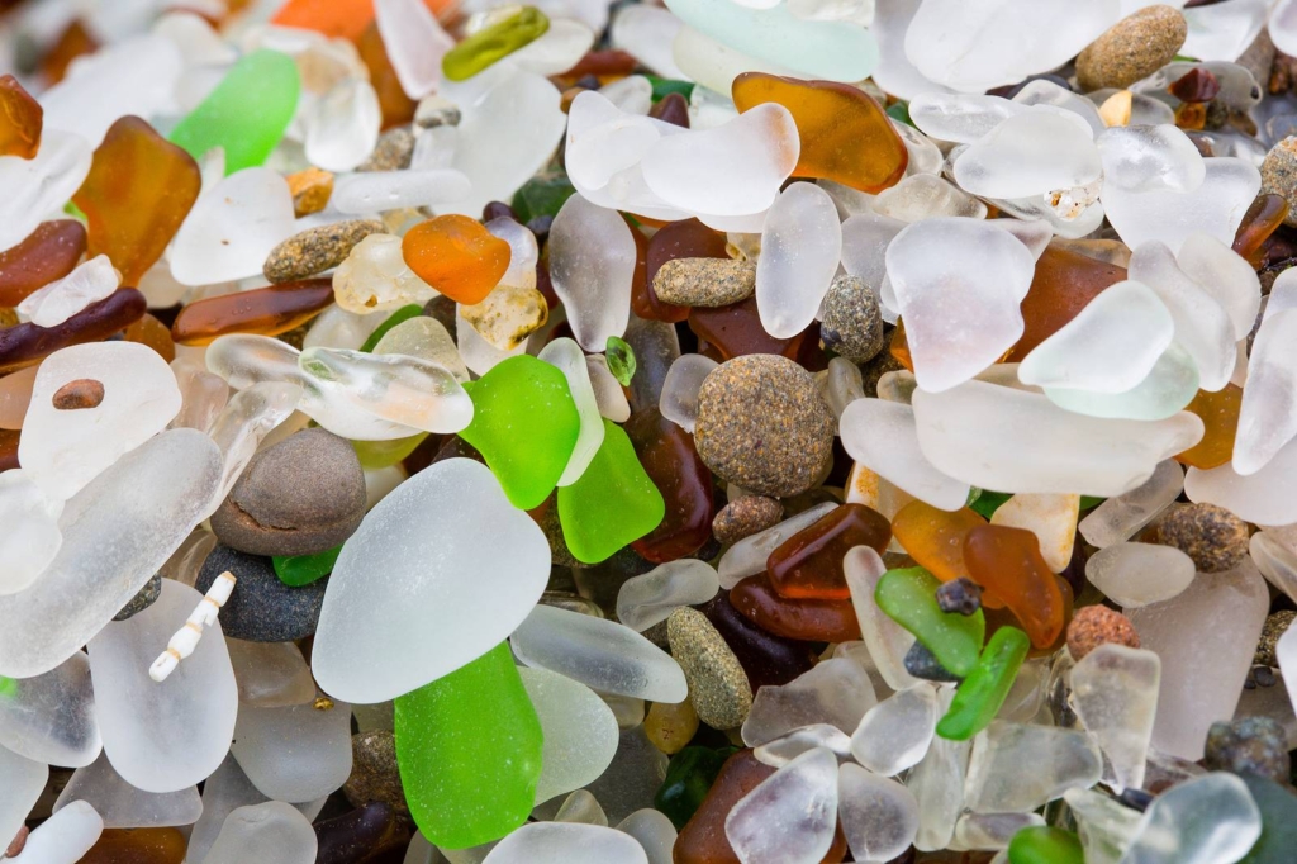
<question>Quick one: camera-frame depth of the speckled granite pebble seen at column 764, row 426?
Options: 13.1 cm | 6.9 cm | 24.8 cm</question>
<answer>13.1 cm</answer>
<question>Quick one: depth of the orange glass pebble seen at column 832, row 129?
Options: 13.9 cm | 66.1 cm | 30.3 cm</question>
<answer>13.9 cm</answer>
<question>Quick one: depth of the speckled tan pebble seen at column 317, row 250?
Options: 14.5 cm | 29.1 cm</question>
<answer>14.5 cm</answer>
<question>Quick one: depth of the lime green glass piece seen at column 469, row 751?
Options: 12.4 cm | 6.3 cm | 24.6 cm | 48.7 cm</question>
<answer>12.4 cm</answer>
